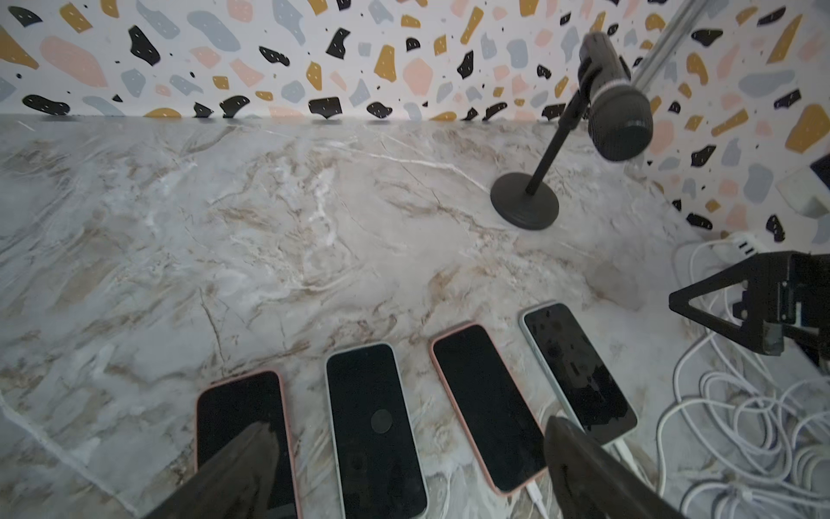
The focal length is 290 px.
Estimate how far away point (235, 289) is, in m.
0.328
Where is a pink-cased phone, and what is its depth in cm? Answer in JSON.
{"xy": [454, 330], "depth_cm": 33.4}
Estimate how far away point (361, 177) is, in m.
0.453
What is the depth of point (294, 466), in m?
0.250
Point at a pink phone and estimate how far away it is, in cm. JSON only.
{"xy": [502, 429], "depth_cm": 29.0}
